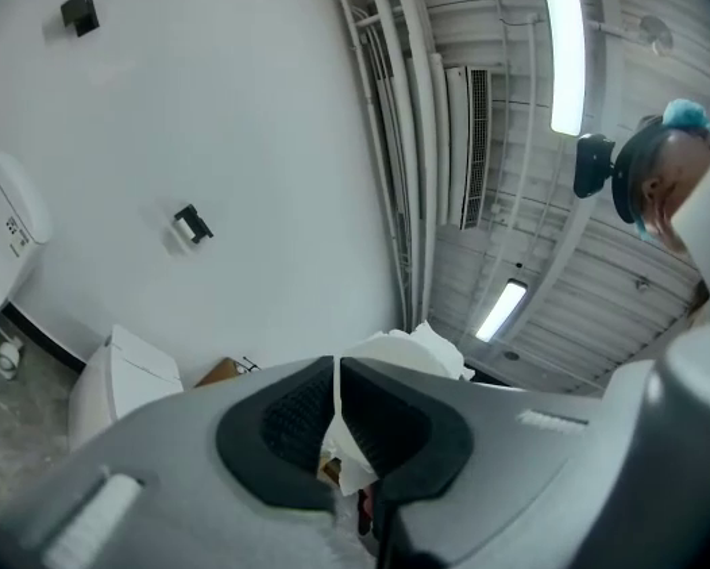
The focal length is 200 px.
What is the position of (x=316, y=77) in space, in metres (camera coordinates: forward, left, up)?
(0.934, 0.236, 1.360)

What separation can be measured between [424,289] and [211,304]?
7.993 feet

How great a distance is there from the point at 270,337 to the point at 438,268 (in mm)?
2329

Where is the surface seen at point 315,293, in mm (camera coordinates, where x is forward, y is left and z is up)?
(1802, 355, -88)

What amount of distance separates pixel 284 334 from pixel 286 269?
0.609m

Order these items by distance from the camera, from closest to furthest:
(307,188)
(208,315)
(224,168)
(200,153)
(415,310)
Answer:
(200,153), (224,168), (208,315), (307,188), (415,310)

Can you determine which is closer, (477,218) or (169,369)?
(169,369)

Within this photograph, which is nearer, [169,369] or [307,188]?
[169,369]

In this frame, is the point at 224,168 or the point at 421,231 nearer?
the point at 224,168

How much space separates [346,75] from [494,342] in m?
3.750

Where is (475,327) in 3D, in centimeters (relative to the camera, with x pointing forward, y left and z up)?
(300.3, -190.7, -71.2)

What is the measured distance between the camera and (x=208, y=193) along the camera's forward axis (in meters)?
0.836

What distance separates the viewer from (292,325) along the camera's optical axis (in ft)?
5.660

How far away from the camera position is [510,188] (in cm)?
145.1

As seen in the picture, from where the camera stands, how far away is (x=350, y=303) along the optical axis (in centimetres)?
232.3

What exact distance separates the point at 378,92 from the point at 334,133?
22.99 inches

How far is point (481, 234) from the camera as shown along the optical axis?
2.008 m

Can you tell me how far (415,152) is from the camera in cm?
143.7

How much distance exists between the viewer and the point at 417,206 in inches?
72.23

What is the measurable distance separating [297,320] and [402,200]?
5.190 feet

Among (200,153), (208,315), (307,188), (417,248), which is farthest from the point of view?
(417,248)

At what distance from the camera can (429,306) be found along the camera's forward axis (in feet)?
11.516

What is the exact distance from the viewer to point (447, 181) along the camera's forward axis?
5.076 ft
